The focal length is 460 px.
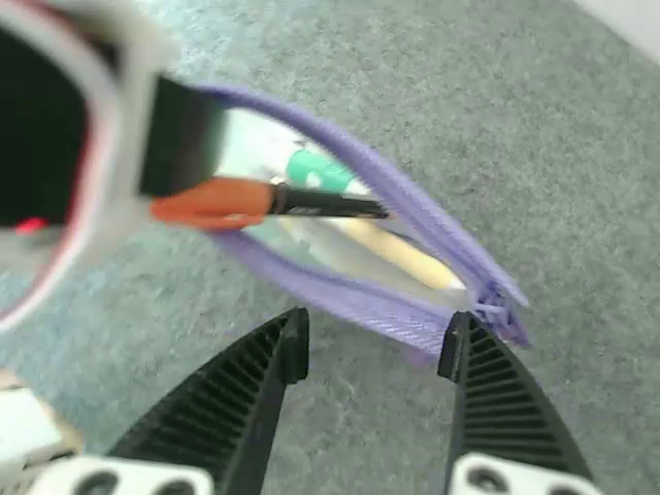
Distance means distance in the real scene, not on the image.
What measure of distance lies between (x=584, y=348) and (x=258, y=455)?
0.964 feet

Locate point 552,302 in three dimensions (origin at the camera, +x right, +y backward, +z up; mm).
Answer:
(149, -327, -38)

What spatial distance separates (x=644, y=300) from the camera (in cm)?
33.3

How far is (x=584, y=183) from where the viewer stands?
352 mm

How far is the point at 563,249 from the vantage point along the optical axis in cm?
33.8

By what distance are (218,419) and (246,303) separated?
0.735 ft

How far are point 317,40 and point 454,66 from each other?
0.360 ft

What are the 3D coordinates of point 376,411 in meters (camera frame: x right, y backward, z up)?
(0.024, -0.301, -0.106)

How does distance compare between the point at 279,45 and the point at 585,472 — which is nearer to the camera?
the point at 585,472

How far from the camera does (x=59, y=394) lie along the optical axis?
28.9 cm

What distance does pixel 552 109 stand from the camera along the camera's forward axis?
1.198 ft

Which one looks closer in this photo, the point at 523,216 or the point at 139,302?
the point at 139,302

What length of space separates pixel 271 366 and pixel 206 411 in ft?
0.064

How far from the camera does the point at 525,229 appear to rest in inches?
13.35

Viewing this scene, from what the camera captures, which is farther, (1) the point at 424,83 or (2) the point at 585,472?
(1) the point at 424,83

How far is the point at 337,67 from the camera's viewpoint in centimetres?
36.0

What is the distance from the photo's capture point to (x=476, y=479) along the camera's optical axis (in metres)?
0.073
